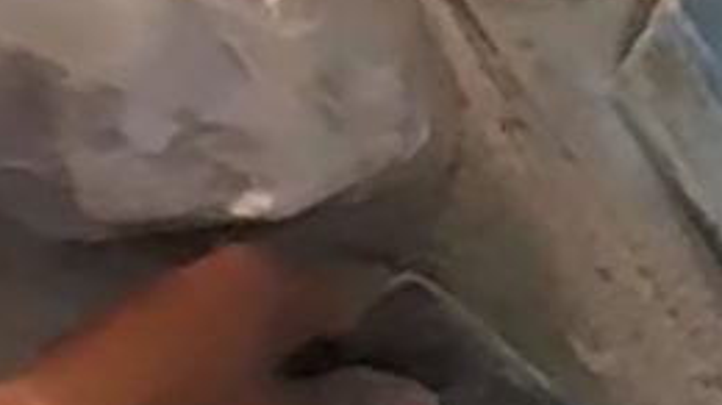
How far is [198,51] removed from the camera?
1.493ft

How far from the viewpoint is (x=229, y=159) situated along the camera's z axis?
0.468 meters

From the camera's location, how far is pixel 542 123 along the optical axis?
0.592 meters

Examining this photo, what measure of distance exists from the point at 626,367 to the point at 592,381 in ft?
0.037

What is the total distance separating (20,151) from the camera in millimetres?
467

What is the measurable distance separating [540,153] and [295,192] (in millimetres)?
148

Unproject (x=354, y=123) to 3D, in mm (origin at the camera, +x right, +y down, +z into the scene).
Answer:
(-2, -20, 473)

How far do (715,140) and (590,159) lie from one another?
0.203ft

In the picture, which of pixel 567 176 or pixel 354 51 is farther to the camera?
pixel 567 176

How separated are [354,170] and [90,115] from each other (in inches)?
2.72

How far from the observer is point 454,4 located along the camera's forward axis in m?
0.603

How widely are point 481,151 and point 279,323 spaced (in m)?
0.159

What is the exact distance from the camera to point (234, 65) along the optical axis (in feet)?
1.501

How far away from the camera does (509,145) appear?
0.593 metres

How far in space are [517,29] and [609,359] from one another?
112 mm

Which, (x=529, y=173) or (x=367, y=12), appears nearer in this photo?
(x=367, y=12)

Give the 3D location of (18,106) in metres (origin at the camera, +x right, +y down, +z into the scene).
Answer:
(-0.088, -0.024, 0.469)

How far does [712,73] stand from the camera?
0.503 metres

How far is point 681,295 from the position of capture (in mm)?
577

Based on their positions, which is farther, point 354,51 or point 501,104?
point 501,104

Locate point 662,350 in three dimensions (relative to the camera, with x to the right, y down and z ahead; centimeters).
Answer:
(9.3, 4.6, 57.1)
